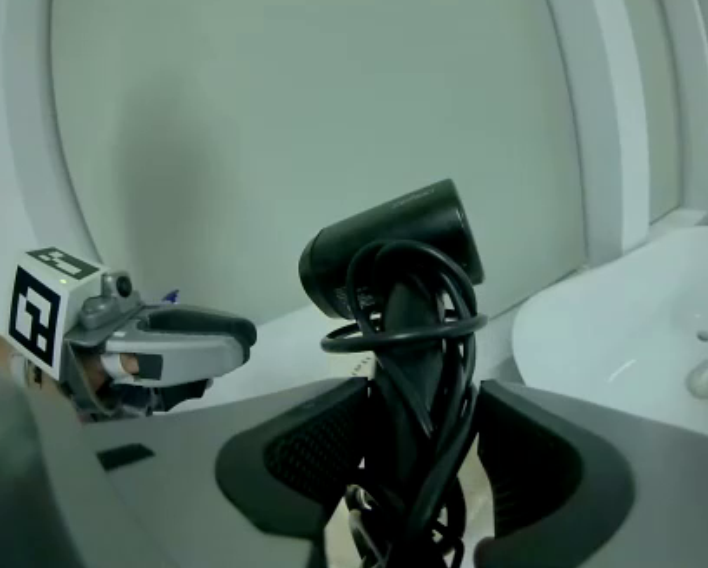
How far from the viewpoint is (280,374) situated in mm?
562

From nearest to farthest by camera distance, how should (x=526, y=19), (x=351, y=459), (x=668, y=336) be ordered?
(x=351, y=459) < (x=526, y=19) < (x=668, y=336)

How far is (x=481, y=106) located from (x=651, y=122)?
100.4 centimetres

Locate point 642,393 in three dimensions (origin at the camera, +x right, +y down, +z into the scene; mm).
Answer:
(939, 428, 526)

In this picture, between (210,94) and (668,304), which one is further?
(668,304)

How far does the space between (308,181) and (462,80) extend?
0.50 meters

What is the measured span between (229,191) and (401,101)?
1.576ft

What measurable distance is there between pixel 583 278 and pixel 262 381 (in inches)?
35.44

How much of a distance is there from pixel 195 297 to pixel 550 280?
1185 millimetres

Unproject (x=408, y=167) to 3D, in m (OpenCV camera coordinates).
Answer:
(0.132, -0.303, 0.630)

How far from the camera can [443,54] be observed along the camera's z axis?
511 millimetres

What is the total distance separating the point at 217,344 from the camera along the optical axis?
18.4 centimetres

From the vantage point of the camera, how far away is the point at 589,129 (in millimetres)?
542

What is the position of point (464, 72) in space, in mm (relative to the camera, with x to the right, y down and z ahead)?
(266, -577, 530)

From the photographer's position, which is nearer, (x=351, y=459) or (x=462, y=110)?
(x=351, y=459)

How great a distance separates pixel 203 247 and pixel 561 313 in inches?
38.24

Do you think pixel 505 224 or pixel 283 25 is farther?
pixel 505 224

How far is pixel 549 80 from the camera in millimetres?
528

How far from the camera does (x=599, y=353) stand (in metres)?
0.62

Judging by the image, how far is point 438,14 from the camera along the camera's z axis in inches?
18.24

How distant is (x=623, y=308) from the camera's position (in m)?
0.62

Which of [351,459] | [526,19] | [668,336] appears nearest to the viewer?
[351,459]

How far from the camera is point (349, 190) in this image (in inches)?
25.33
